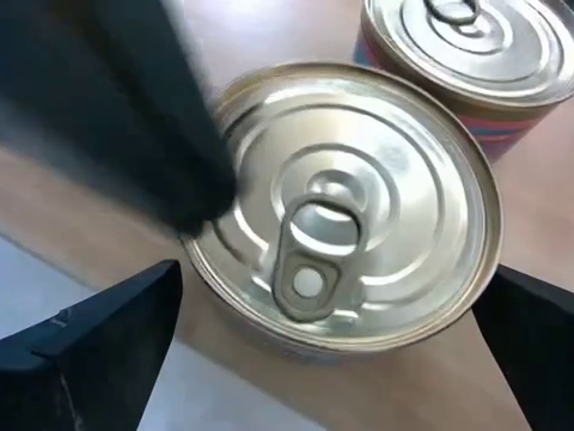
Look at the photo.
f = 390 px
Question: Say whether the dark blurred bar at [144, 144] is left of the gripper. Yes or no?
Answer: Yes.

